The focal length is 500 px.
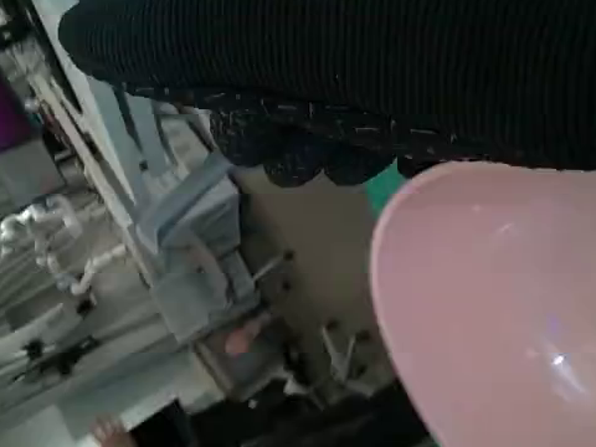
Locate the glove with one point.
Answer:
(417, 47)

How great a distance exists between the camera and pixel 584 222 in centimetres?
18.1

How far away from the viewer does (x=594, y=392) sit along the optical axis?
0.210 m

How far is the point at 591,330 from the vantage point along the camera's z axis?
20.6 cm

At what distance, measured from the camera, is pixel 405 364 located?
240 millimetres

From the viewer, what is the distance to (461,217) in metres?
0.196

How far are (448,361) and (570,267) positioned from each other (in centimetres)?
6.9

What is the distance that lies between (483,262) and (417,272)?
2.8 cm

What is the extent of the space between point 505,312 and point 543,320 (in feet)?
0.050

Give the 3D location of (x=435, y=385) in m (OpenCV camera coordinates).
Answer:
(0.065, 0.077, 0.238)

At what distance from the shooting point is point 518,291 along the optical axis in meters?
0.215

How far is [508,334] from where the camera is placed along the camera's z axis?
0.224 metres

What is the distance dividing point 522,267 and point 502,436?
3.18 inches

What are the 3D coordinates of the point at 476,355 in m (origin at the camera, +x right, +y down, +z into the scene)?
(0.081, 0.061, 0.228)

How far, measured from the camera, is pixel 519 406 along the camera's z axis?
0.737ft
